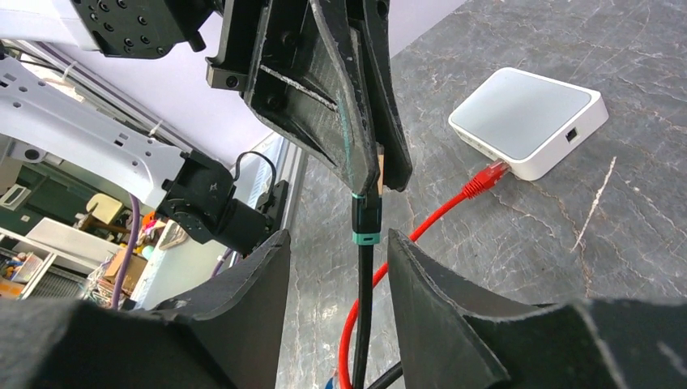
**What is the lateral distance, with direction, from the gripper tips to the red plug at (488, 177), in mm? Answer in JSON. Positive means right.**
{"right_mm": 109}

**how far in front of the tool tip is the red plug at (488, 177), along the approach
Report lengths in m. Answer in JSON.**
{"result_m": 0.091}

